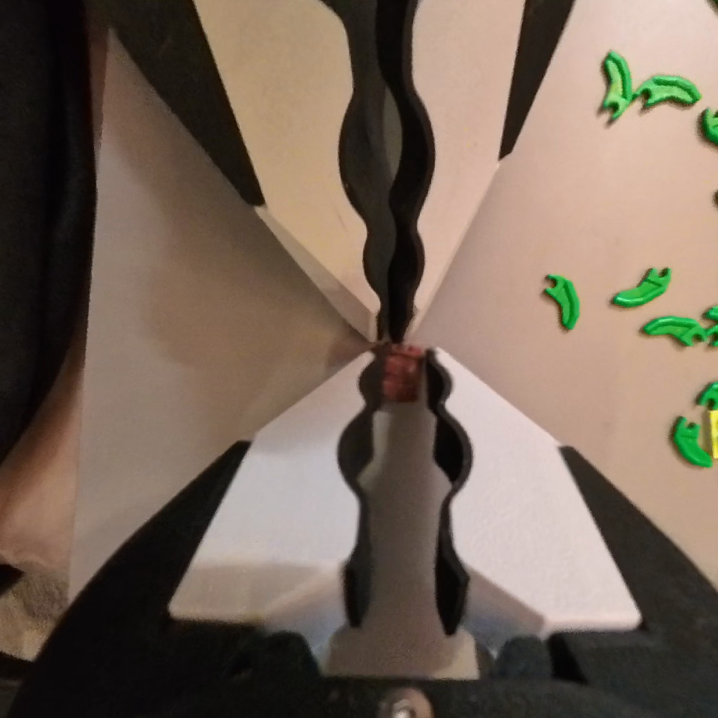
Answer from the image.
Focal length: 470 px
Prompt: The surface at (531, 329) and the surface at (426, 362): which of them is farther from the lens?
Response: surface at (531, 329)

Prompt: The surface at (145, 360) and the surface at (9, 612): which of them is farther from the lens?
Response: surface at (9, 612)

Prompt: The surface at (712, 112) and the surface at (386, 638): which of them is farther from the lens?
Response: surface at (386, 638)

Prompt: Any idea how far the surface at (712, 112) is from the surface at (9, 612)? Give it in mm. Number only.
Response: 1414

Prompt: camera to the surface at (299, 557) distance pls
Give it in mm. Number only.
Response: 70

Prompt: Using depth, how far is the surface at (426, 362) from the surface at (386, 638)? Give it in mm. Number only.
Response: 116

